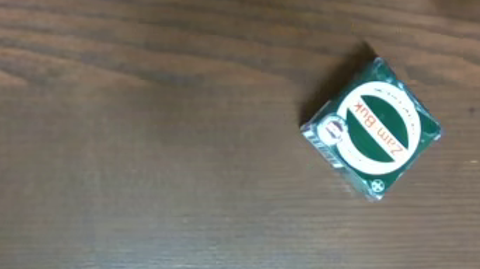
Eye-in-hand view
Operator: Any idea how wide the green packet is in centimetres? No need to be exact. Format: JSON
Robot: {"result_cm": 6}
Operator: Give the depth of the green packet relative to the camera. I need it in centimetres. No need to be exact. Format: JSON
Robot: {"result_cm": 28}
